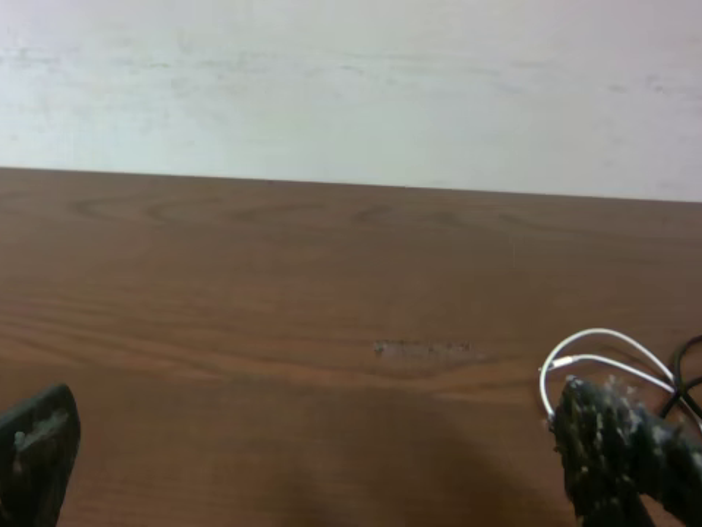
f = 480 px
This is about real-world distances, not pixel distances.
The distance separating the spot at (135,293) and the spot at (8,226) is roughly 0.210 m.
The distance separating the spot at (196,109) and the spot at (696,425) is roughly 0.558 m.
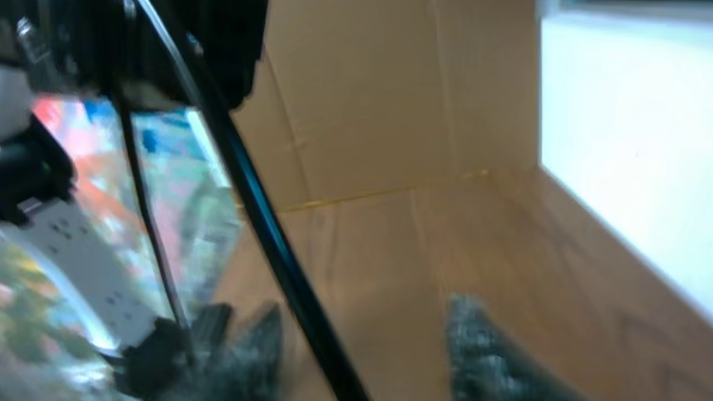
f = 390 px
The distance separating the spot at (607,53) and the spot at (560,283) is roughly 0.393 m.
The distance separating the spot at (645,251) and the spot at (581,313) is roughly 0.175 m.
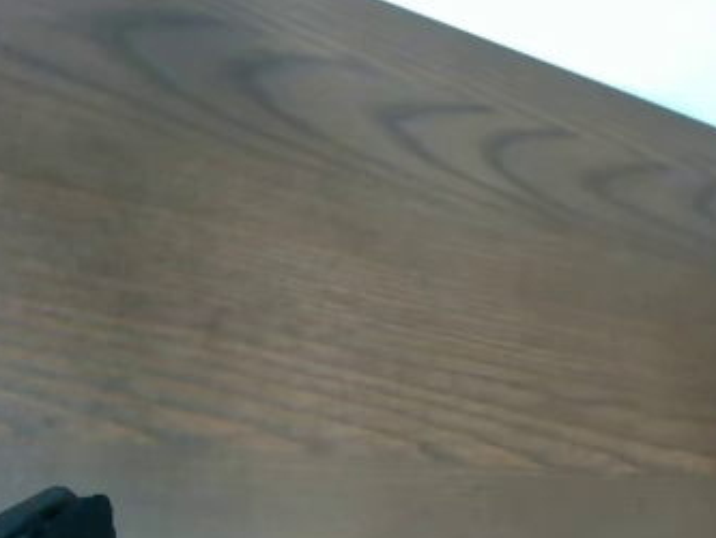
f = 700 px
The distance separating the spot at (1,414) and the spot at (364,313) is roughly 0.220 m.
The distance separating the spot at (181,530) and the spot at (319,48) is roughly 0.342 m.
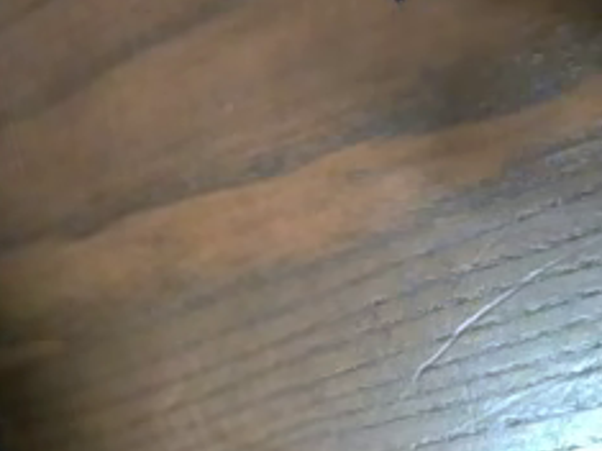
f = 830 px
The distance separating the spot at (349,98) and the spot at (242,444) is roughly 0.076 m.
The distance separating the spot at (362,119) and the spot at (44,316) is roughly 0.089 m.
